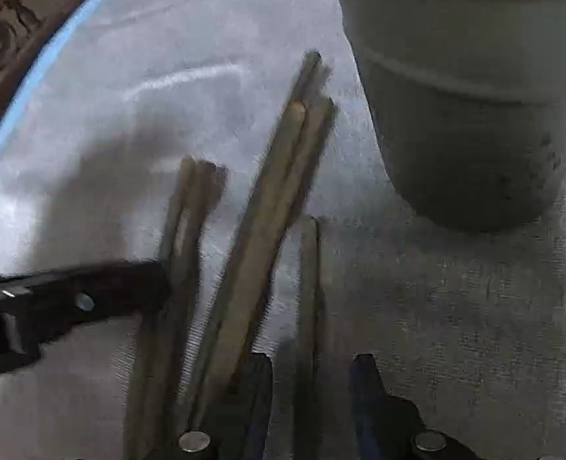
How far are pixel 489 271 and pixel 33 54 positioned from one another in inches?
19.27

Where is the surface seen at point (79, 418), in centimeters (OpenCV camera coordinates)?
(-9.3, 8.3, 15.1)

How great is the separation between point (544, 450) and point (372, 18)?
0.418ft

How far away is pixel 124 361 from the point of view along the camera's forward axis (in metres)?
0.156

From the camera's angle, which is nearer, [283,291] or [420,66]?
[420,66]

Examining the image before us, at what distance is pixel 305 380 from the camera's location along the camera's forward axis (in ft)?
0.420

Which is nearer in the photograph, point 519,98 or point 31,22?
point 519,98

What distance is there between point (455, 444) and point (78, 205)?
216mm

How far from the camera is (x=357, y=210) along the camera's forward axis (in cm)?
14.9

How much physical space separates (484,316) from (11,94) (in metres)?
0.487

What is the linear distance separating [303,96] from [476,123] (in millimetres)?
115

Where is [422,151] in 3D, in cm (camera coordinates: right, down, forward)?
(3.8, -2.2, 10.6)

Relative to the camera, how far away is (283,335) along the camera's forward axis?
0.138 meters

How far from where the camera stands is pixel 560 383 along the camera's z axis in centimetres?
9.8

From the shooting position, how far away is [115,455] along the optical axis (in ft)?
0.452

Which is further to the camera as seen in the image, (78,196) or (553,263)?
(78,196)

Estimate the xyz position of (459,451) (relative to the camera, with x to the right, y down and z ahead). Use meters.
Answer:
(0.036, 0.046, 0.069)

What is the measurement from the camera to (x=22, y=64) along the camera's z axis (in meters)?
0.365

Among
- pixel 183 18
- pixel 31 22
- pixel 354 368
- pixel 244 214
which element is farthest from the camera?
pixel 31 22

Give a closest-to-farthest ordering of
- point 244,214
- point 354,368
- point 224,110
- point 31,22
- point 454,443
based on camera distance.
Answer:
point 454,443 → point 354,368 → point 244,214 → point 224,110 → point 31,22

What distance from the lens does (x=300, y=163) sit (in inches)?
6.50

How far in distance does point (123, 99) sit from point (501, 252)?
23.6 centimetres

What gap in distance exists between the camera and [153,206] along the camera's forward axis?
0.615 feet
